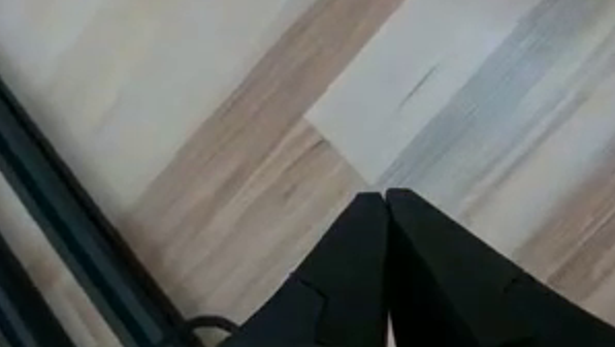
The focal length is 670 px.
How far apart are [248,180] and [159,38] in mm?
87

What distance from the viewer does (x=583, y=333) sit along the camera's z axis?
0.204 ft

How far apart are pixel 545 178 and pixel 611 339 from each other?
0.660 ft

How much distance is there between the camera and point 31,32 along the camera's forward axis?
360 millimetres

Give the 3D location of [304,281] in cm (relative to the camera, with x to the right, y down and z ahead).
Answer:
(0.0, 1.2, 7.4)

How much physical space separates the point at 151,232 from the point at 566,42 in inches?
8.00

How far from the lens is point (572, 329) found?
0.207ft

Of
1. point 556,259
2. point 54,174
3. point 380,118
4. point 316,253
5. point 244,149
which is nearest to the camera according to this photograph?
point 316,253

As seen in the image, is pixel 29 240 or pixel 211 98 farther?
pixel 29 240

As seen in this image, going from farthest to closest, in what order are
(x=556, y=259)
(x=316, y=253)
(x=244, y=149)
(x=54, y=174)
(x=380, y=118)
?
(x=54, y=174), (x=244, y=149), (x=380, y=118), (x=556, y=259), (x=316, y=253)

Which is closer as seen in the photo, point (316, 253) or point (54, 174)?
point (316, 253)

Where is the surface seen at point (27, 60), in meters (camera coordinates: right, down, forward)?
(-0.152, -0.061, 0.360)

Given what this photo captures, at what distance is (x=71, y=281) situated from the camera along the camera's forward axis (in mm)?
335

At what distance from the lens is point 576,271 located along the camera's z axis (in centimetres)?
24.8

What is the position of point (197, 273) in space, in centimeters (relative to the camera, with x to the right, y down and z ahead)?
(-5.0, 4.5, 31.2)

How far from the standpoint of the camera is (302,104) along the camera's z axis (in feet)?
0.967

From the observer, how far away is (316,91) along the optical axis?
0.959 feet

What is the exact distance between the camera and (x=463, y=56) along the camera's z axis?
267 millimetres

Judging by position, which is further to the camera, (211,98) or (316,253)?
(211,98)

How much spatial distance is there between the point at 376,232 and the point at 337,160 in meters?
0.199

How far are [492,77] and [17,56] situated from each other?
254 millimetres

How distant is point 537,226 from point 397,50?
90 mm

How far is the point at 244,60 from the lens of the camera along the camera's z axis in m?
0.307
